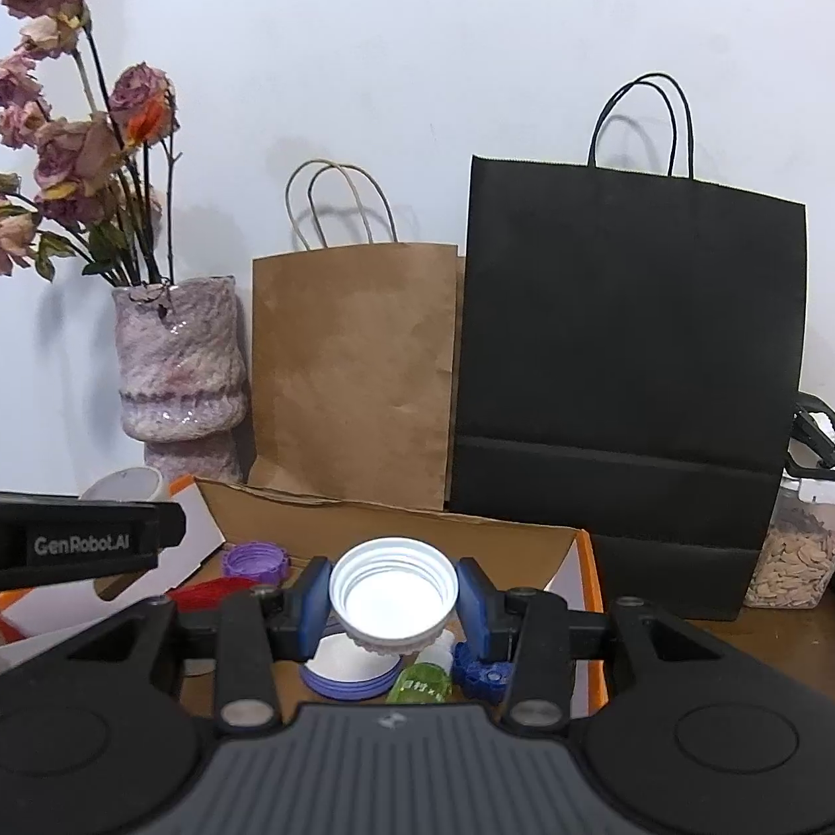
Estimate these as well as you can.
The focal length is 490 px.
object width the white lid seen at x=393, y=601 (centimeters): 3
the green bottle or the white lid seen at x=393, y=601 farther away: green bottle
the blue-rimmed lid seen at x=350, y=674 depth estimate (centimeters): 27
